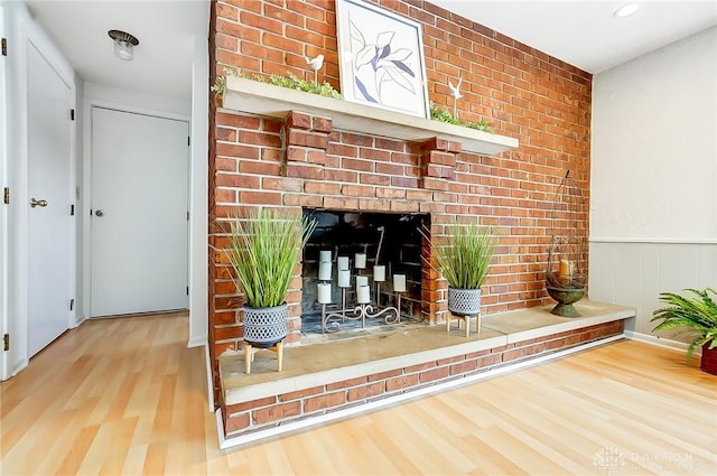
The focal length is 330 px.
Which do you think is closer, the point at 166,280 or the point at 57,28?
the point at 57,28

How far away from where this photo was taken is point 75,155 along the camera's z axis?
2.68 meters

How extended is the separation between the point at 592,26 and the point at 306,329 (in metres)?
2.60

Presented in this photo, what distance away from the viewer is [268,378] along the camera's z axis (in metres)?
1.24

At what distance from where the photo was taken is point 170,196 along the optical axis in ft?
10.8

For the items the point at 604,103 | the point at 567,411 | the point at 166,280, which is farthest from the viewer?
the point at 166,280

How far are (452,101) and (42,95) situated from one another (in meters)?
2.62

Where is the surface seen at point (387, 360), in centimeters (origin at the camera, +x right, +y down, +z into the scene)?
(12, 53, 145)

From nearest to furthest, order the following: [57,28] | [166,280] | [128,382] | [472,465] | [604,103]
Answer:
[472,465] → [128,382] → [57,28] → [604,103] → [166,280]

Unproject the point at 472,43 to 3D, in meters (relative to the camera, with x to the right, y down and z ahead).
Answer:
(0.73, -1.26, 2.16)

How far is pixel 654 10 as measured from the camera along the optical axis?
1996 mm

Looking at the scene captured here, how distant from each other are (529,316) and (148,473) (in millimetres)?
2141

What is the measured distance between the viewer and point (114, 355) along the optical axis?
210cm

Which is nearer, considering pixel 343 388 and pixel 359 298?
pixel 343 388

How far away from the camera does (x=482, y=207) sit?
2.20 meters

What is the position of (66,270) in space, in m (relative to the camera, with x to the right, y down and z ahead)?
(-2.23, 0.25, 2.56)

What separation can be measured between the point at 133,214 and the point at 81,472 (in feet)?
8.48

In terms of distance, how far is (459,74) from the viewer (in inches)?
83.0

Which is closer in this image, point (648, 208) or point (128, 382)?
point (128, 382)

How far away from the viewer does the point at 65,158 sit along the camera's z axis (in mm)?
2504

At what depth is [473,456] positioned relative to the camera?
1162mm

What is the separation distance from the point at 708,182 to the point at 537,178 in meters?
1.01

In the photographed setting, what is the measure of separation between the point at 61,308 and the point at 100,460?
193 cm
